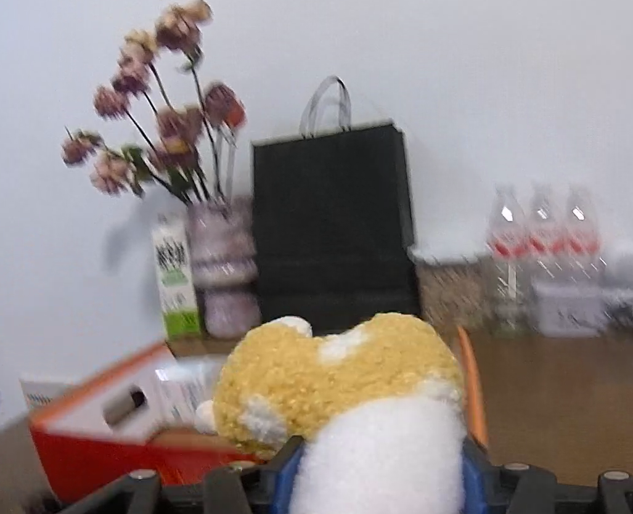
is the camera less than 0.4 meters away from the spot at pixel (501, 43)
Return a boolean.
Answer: False
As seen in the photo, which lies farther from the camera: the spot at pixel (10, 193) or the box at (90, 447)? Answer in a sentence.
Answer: Given the spot at pixel (10, 193) and the box at (90, 447), the farther one from the lens is the spot at pixel (10, 193).
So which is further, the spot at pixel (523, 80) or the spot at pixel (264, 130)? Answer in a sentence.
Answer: As for the spot at pixel (523, 80) and the spot at pixel (264, 130), the farther away is the spot at pixel (264, 130).
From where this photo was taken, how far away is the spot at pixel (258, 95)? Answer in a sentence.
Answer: The spot at pixel (258, 95) has a depth from the camera of 0.860 meters.
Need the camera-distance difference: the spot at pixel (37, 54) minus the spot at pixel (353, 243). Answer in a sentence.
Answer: The spot at pixel (37, 54) sits deeper in the scene than the spot at pixel (353, 243), by 0.372 meters.
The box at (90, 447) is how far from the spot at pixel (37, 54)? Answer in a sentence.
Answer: In the real scene, the spot at pixel (37, 54) and the box at (90, 447) are separated by 1.300 meters, point to point.
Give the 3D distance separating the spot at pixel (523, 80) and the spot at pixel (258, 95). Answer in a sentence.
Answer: Going straight from the spot at pixel (523, 80) to the spot at pixel (258, 95) covers 0.487 meters.
